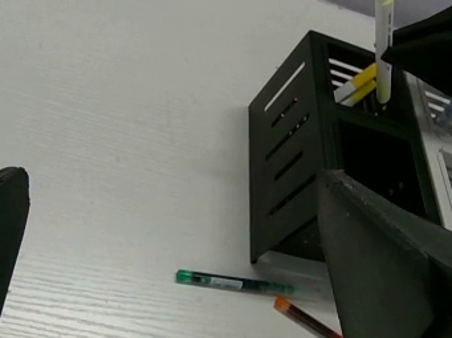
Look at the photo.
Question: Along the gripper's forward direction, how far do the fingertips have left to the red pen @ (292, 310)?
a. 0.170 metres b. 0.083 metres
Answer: b

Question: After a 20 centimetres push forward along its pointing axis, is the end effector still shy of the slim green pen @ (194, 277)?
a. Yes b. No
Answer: b

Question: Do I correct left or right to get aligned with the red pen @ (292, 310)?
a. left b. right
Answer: b

